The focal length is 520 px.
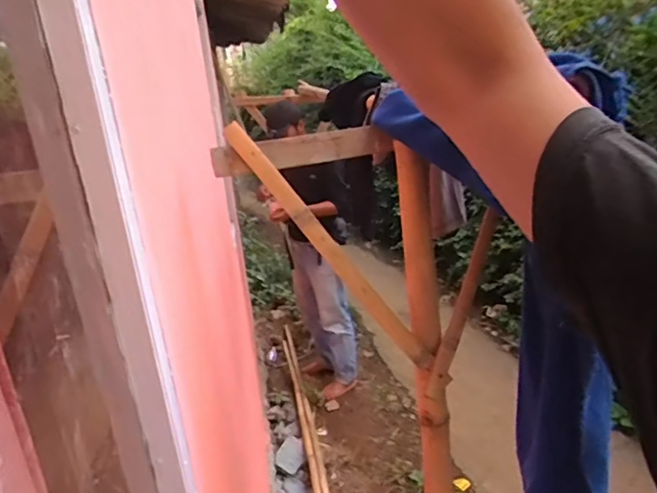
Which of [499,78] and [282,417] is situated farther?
[282,417]

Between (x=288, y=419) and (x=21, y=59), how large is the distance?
89.57 inches

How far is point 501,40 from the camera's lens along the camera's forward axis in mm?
284

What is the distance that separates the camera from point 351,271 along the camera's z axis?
2.878 ft

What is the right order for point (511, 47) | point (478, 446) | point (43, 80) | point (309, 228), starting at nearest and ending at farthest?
1. point (511, 47)
2. point (43, 80)
3. point (309, 228)
4. point (478, 446)

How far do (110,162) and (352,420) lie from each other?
224.5 cm

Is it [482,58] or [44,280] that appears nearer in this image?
[482,58]

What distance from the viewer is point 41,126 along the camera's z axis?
1.351ft

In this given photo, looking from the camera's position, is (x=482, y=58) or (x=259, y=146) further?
(x=259, y=146)

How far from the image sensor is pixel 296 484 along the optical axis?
2.143 m

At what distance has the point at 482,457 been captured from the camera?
2297mm

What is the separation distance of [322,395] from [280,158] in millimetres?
1967

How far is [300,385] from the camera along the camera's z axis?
2682mm

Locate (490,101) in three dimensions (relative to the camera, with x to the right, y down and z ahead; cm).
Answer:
(9.0, -8.1, 29.0)

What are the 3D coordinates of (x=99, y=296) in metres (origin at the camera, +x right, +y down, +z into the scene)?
(-0.202, 0.044, 0.460)

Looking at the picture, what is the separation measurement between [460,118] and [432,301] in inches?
25.93

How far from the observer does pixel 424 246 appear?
36.33 inches

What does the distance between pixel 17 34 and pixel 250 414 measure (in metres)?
2.157

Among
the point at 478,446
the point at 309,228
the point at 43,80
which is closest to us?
the point at 43,80

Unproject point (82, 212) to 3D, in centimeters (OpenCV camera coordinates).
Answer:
(-20.9, -2.9, 44.0)

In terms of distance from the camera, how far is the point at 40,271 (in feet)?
1.087

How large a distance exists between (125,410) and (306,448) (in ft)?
6.338

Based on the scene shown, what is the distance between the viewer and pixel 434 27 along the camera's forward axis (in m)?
0.295
